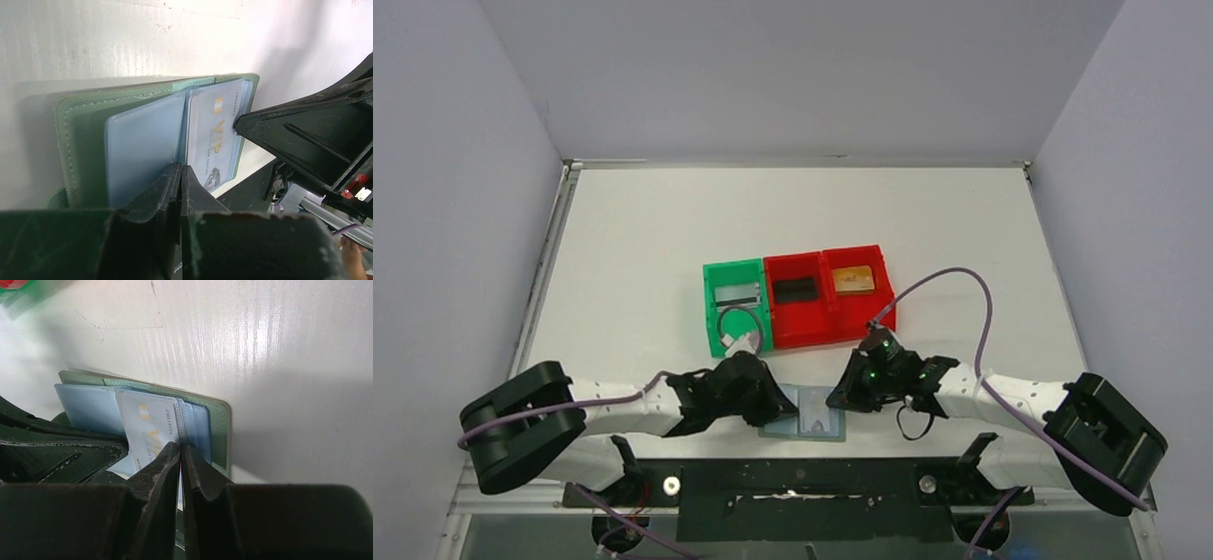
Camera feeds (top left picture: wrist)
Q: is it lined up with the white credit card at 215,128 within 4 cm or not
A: Yes.
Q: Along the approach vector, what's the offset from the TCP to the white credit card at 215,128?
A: The white credit card at 215,128: 29 mm.
